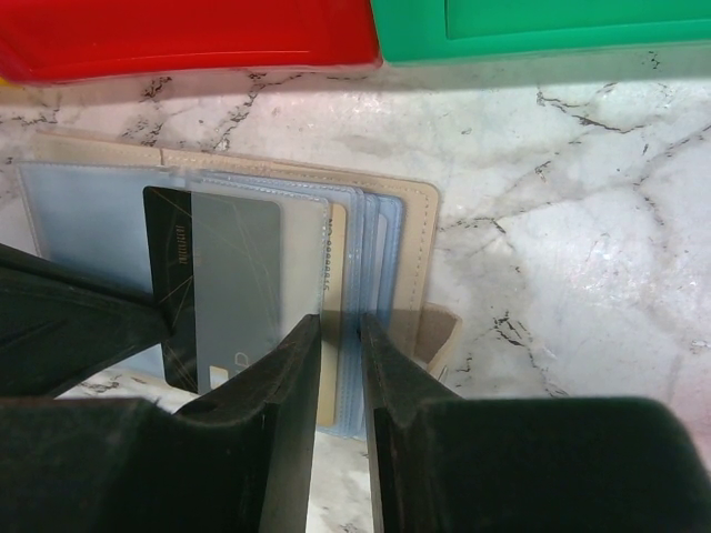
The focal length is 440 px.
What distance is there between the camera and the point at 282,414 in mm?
79

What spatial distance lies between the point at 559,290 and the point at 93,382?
0.693 ft

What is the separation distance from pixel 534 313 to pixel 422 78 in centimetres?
8.3

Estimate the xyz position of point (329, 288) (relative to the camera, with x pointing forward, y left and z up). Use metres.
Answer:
(0.149, 0.010, -0.007)

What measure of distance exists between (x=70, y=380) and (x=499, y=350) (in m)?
0.15

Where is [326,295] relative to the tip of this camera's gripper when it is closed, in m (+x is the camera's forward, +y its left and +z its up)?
(0.001, 0.005, 0.010)

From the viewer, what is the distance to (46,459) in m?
0.03

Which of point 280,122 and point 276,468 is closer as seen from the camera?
point 276,468

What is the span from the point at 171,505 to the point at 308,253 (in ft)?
0.35

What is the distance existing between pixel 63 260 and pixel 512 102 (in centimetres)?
18.3

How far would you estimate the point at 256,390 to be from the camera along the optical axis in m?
0.08

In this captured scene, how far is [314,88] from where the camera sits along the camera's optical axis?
0.465 ft

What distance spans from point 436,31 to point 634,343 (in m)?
0.11

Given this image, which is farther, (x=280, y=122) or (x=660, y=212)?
(x=280, y=122)

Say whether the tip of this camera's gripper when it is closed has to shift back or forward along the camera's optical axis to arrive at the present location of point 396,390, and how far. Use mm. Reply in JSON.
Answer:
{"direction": "back", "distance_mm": 67}

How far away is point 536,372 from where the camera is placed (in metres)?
0.15

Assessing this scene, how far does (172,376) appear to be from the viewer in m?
0.18

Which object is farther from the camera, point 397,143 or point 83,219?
point 83,219

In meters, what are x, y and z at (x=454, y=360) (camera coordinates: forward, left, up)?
(0.155, -0.034, -0.032)

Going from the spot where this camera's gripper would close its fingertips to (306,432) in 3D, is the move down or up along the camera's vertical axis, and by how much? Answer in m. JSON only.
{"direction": "down", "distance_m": 0.023}

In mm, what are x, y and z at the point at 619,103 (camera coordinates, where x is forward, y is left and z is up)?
(120, -73, 46)

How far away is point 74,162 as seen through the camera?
0.571 ft

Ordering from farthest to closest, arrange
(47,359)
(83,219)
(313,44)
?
(83,219) > (47,359) > (313,44)

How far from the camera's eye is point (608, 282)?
0.13 meters

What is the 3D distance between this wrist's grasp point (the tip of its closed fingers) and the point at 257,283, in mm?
34

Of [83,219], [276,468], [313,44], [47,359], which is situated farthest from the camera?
[83,219]

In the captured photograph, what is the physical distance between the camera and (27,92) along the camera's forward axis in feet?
0.57
